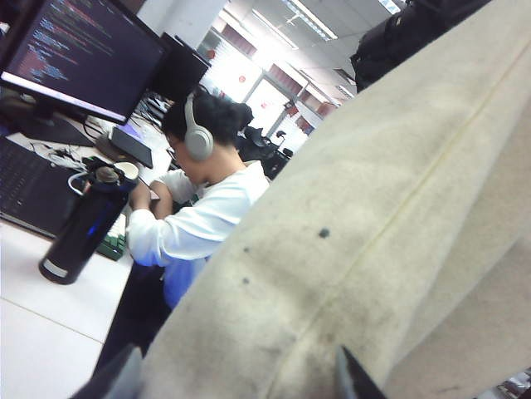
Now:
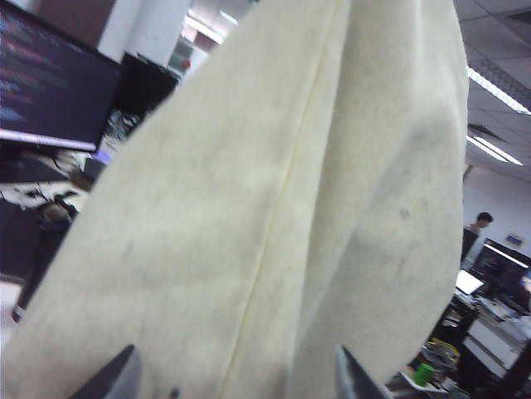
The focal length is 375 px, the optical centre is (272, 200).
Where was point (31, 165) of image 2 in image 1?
[61, 125]
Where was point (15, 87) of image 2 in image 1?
[65, 48]
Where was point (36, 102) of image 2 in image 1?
[82, 66]
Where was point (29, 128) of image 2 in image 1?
[69, 89]
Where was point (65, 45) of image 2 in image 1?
[120, 15]
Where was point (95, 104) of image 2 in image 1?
[134, 78]
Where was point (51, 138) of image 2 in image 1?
[87, 103]
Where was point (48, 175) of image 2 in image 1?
[77, 138]
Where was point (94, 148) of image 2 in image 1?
[124, 120]
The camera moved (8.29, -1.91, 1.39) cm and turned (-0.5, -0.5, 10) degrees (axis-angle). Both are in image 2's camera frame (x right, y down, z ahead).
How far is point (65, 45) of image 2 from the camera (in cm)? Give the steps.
In image 1: (120, 15)
Lens distortion: small
With the camera's turn undone = (120, 15) rotated by (0.5, 0.5, -10) degrees = (93, 41)
Shift in x = 93 − 65 = 28 px
Pixels from centre = 93 − 272 = -179 px
Depth = (focal length × move right − pixels from centre × move ahead) / shift = (375 × 8.29 − (-179) × 1.39) / 28 = (3108.75 − (-248.81)) / 28 = 3357.56 / 28 = 119.9 cm
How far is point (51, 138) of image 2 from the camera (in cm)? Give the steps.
In image 1: (87, 103)
Lens distortion: small
With the camera's turn undone = (87, 103) rotated by (0.5, 0.5, -10) degrees = (76, 133)
Shift in x = 76 − 51 = 25 px
Pixels from centre = 76 − 272 = -196 px
Depth = (focal length × move right − pixels from centre × move ahead) / shift = (375 × 8.29 − (-196) × 1.39) / 25 = (3108.75 − (-272.44)) / 25 = 3381.19 / 25 = 135.2 cm
